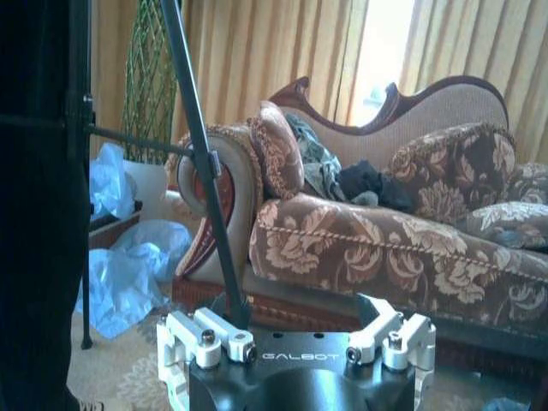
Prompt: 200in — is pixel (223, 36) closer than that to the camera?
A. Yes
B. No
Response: A

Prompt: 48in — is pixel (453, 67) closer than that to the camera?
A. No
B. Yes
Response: A

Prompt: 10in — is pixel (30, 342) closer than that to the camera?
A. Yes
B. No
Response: B

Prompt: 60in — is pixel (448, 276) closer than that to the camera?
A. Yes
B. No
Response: A

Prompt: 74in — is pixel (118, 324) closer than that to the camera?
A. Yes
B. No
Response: A

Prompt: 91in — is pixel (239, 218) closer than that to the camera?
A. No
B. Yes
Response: B

